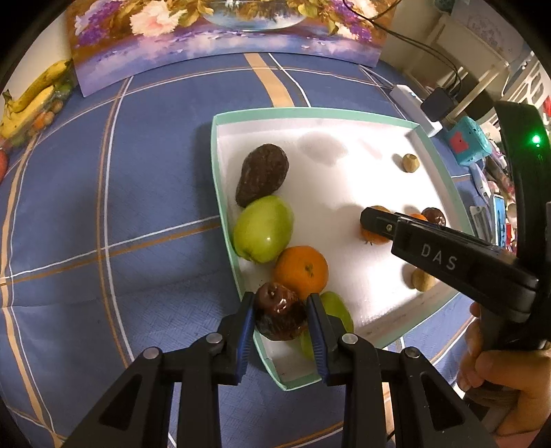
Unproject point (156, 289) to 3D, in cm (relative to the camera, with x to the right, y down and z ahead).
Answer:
(-9.6, 3.7, 14.3)

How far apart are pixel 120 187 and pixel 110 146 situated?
0.210 feet

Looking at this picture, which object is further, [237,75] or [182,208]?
[237,75]

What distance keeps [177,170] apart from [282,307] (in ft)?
0.499

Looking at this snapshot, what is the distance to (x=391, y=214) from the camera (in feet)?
0.461

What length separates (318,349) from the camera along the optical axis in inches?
3.24

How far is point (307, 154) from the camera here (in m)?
0.200

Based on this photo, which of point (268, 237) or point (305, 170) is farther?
point (305, 170)

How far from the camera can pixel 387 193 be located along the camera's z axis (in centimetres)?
21.0

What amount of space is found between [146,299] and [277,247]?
0.368 ft

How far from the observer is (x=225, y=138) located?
185mm

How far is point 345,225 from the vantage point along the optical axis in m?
0.187

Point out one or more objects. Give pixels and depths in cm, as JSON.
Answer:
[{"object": "dark brown date", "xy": [281, 315], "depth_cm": 11.0}, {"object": "green apple", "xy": [263, 229], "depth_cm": 13.3}, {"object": "dark avocado", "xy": [262, 174], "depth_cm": 15.4}]

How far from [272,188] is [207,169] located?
6.7 cm

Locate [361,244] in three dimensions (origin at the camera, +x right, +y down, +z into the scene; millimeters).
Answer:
(77, 2, 185)

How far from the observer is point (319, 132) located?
0.698 ft

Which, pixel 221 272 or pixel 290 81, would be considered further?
pixel 290 81

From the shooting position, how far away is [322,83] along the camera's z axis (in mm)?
246
